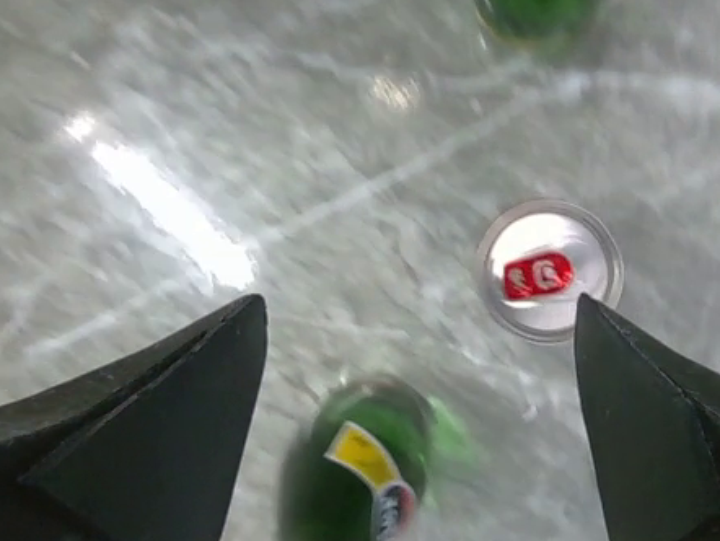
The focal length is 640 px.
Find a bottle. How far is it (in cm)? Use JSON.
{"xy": [355, 466], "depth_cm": 24.9}
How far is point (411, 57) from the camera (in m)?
0.361
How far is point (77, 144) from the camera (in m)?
0.371
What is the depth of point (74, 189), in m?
0.371
